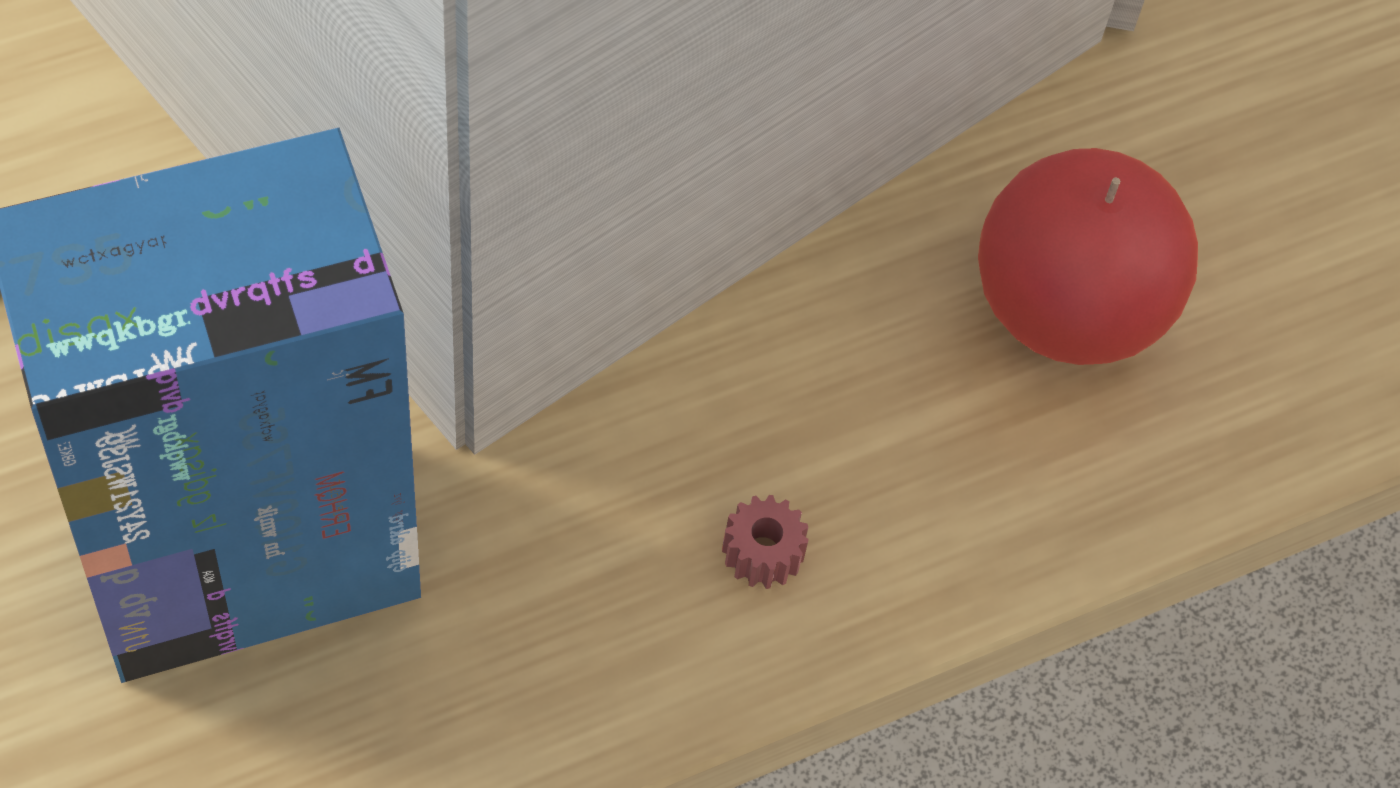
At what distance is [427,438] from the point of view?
0.77m

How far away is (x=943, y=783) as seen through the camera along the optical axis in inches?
56.22

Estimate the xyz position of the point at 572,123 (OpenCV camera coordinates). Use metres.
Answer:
(-0.034, -0.072, 0.655)

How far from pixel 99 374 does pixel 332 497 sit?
0.10 meters

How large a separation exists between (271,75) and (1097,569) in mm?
292

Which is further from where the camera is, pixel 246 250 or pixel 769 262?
pixel 769 262

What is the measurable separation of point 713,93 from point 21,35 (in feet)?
0.91

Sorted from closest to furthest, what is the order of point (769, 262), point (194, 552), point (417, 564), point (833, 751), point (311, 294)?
point (311, 294), point (194, 552), point (417, 564), point (769, 262), point (833, 751)

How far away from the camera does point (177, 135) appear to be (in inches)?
32.32

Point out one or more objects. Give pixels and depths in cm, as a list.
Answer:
- gear (767, 526): 75.4 cm

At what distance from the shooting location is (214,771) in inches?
27.96

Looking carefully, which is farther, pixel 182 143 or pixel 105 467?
pixel 182 143

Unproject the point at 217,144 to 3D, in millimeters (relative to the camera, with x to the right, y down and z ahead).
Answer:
(-156, -81, 797)

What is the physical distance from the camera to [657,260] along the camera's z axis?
0.75 metres

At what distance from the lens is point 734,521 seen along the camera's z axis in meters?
0.75

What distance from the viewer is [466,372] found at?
0.73m

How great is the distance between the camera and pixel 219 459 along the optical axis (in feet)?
2.07

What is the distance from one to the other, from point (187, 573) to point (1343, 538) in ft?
3.31
